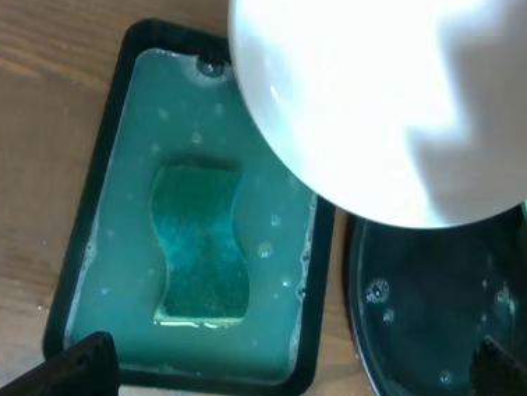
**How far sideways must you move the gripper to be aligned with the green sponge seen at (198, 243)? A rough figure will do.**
7 cm left

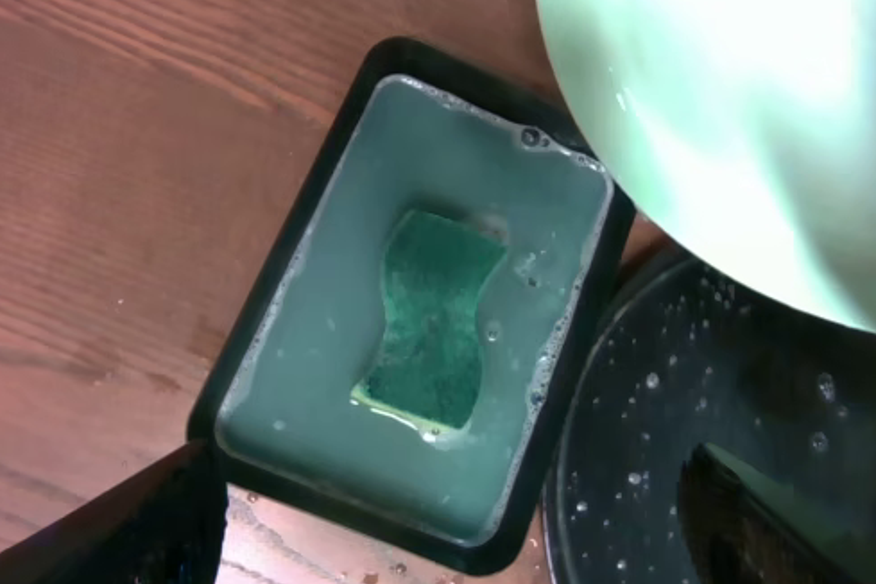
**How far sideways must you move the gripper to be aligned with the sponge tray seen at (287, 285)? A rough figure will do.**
10 cm left

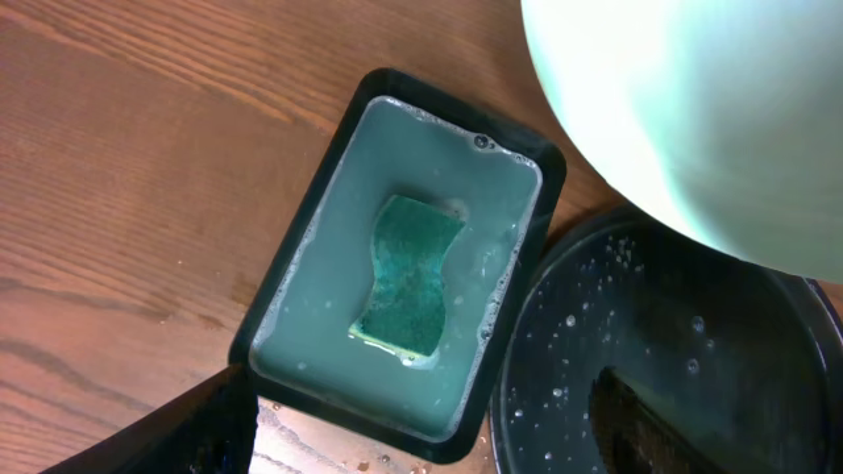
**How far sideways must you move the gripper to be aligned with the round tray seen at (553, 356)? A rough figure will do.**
11 cm right

